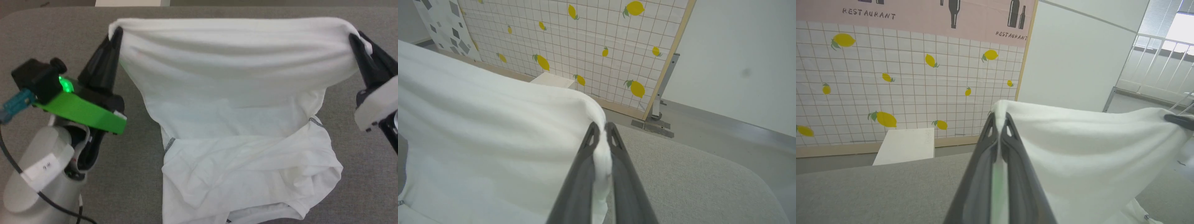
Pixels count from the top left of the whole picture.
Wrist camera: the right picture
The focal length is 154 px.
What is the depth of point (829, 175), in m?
0.299
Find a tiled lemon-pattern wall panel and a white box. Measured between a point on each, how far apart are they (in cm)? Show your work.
Tiled lemon-pattern wall panel: pixel (904, 80), depth ≈ 69.9 cm
White box: pixel (904, 146), depth ≈ 70.3 cm
Difference in the image plane ≈ 30.2 cm
Depth difference = 70.3 − 69.9 = 0.4 cm
Straight-line distance = √(difference in the image plane² + depth difference²) = √(30.2² + 0.4²) = 30.2 cm
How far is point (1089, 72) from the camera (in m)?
1.298
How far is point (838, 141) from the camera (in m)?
0.725
